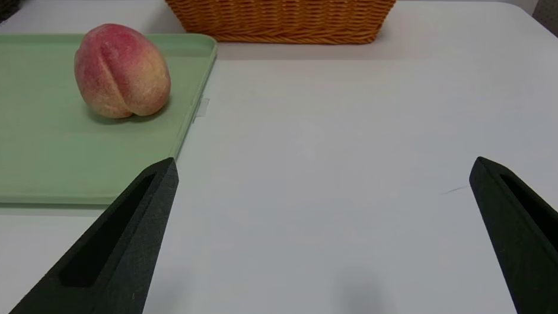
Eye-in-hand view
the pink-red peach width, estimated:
0.071 metres
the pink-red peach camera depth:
0.288 metres
